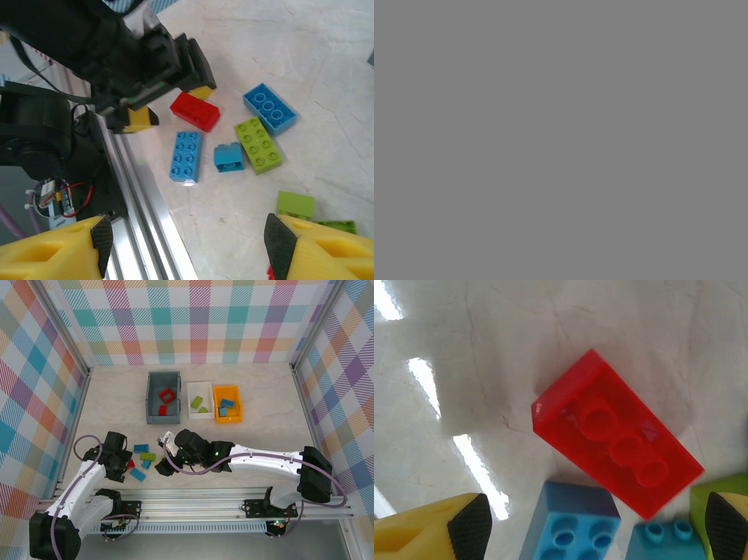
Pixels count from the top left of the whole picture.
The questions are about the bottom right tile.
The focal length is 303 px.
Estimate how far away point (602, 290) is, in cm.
10.6
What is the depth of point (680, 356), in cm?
12.4
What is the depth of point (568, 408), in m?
0.097
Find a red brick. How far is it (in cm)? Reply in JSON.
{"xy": [616, 440], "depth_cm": 10.6}
